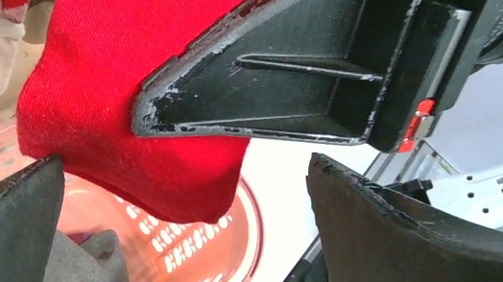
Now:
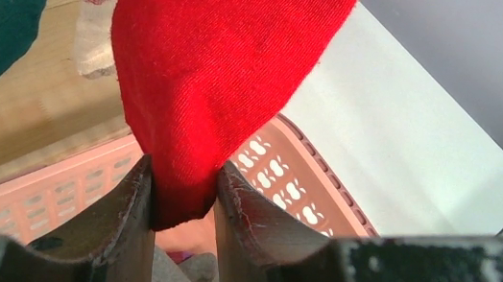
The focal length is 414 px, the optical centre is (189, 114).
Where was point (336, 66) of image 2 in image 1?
hidden
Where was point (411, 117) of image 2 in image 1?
hidden
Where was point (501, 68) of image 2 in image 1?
hidden
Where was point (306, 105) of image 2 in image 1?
hidden
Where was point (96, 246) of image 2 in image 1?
on the gripper
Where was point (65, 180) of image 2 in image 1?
out of view
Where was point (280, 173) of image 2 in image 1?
hidden
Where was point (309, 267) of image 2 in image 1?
on the gripper
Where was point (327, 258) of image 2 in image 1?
on the gripper
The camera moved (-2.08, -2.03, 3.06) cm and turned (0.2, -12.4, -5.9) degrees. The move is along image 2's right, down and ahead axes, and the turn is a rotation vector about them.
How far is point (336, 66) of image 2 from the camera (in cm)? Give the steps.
Same point in image 1: hidden, so can't triangulate
Depth ≈ 62.1 cm
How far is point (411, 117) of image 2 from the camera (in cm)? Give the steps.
Same point in image 1: hidden, so can't triangulate
Depth ≈ 60.3 cm
